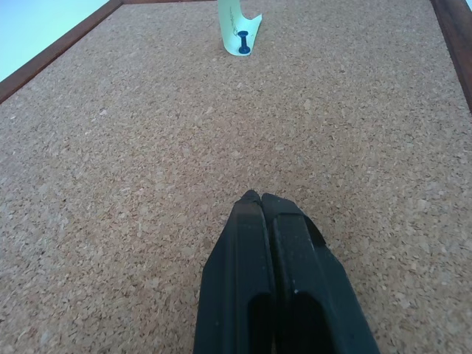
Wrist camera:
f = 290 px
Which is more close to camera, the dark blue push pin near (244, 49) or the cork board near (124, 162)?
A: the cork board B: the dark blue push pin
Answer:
A
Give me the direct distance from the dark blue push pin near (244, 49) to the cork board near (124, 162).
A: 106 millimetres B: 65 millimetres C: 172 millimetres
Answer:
A
